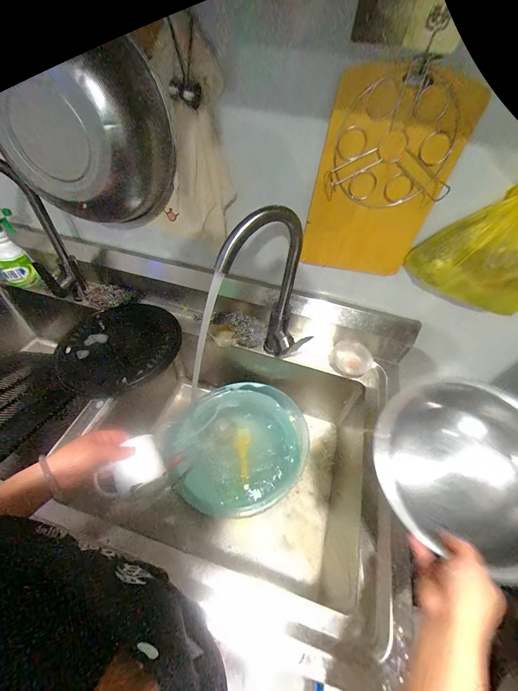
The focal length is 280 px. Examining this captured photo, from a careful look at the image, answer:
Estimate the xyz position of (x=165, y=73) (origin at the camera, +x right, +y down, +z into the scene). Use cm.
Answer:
(-14.9, -43.3, 44.2)

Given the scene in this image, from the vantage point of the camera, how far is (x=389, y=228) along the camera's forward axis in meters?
0.469

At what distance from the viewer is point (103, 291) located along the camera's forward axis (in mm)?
681

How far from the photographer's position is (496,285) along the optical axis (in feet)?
1.399

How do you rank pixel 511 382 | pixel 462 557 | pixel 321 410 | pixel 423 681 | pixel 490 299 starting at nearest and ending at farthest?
pixel 423 681
pixel 462 557
pixel 490 299
pixel 511 382
pixel 321 410

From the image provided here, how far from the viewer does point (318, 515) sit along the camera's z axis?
630mm

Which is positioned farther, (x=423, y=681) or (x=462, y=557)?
(x=462, y=557)

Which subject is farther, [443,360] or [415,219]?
[443,360]

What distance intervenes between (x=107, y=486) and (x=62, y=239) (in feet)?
1.965

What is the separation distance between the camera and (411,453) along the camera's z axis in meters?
0.407

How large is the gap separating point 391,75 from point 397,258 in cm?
25.4

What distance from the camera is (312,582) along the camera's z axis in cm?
56.0

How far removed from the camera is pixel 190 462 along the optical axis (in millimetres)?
585

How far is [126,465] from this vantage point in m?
0.372

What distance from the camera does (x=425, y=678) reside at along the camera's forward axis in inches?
9.19

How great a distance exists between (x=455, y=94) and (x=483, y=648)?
1.951 ft

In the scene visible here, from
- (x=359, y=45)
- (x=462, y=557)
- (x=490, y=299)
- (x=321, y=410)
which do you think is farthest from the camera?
(x=321, y=410)

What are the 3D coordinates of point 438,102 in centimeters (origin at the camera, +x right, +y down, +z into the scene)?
(23.4, -31.6, 36.0)

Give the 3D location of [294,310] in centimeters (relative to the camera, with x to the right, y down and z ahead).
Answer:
(8.2, -8.0, 63.7)

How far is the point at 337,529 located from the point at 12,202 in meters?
0.968

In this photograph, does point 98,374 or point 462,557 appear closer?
point 462,557

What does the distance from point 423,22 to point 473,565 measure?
0.602 m

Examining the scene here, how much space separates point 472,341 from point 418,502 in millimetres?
375
